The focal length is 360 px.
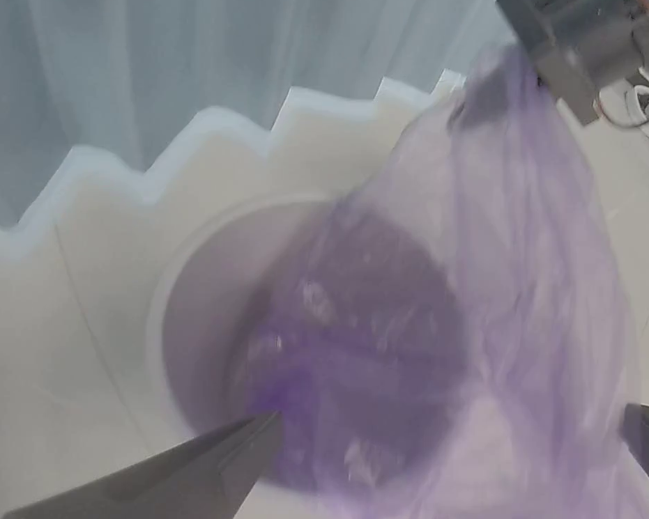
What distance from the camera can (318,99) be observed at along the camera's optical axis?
667mm

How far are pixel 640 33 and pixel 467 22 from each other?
692 mm

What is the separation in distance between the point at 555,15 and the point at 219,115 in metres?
0.533

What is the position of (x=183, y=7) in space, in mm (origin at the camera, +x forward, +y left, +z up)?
(401, 197, 303)

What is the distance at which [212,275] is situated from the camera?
0.282m

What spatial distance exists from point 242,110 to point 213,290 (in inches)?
14.51

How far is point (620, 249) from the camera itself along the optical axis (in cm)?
66.0

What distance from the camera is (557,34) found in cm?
13.8

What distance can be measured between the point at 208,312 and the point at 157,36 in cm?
34.2

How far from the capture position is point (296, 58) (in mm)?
570

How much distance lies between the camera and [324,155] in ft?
2.149

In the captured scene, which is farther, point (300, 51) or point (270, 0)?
point (300, 51)

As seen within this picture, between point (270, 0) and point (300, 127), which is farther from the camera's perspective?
point (300, 127)

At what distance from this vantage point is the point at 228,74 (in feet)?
1.641

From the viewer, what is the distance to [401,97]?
0.750m

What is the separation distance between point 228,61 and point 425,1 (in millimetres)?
357

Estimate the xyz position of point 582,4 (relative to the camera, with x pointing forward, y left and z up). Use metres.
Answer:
(0.128, -0.124, 0.136)

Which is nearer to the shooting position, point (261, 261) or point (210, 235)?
point (210, 235)

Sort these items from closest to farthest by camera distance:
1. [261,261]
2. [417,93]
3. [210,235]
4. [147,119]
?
[210,235], [261,261], [147,119], [417,93]

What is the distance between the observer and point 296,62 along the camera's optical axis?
1.898 ft

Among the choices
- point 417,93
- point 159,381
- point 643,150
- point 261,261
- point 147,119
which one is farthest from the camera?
point 643,150

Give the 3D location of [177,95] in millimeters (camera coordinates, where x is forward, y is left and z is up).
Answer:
(509, 226, 230)
